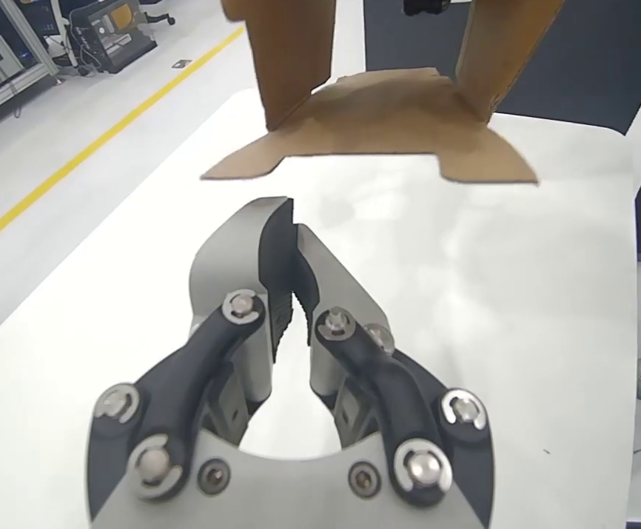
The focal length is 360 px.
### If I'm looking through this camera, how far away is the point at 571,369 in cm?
29.3

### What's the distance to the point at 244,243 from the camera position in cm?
9.8

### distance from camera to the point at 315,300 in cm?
10.4

